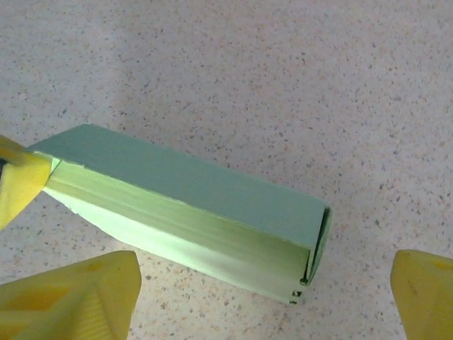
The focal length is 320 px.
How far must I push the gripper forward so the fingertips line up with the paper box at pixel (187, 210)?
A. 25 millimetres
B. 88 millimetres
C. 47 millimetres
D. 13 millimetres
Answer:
C.
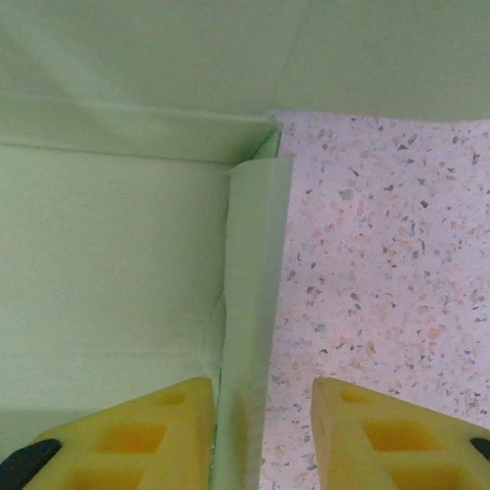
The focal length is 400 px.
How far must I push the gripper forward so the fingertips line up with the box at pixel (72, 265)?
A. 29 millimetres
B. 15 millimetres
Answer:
A.
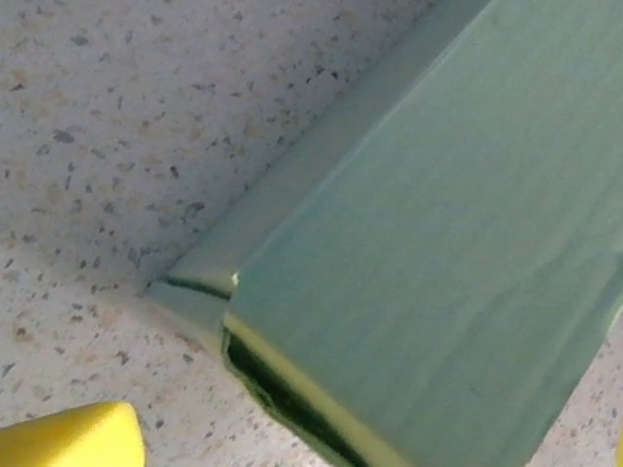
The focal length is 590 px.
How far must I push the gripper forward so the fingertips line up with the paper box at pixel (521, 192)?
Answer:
10 millimetres
